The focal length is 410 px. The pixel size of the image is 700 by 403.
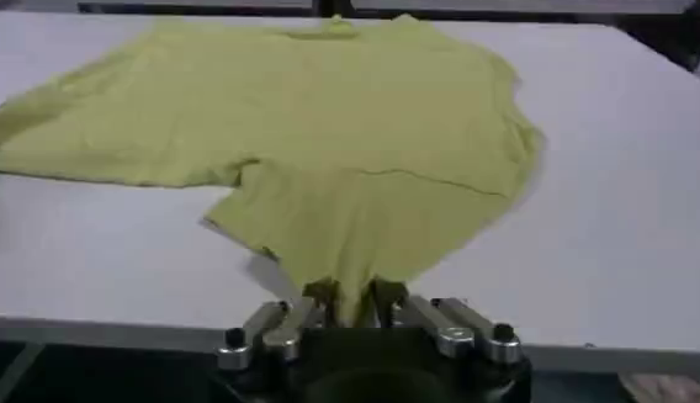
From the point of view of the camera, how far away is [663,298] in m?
0.228

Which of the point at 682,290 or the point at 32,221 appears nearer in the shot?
the point at 682,290

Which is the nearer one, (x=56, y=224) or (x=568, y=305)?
(x=568, y=305)

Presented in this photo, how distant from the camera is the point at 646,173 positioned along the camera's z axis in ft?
1.030

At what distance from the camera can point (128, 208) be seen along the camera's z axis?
0.279 metres

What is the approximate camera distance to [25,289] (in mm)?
225

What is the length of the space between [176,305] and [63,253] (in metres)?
0.089

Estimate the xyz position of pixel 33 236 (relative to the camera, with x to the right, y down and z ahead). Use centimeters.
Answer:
(-20.3, 2.2, 25.7)

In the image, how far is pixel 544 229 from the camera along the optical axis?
0.882ft

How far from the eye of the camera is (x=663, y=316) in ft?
0.721

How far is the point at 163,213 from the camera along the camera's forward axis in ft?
0.903

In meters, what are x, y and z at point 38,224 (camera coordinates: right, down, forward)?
(-0.206, 0.015, 0.264)

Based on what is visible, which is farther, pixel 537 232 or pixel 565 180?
pixel 565 180

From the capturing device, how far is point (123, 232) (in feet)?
0.857

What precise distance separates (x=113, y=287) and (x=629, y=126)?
1.395ft

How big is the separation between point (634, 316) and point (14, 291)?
13.49 inches

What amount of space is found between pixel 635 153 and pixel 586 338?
201 mm
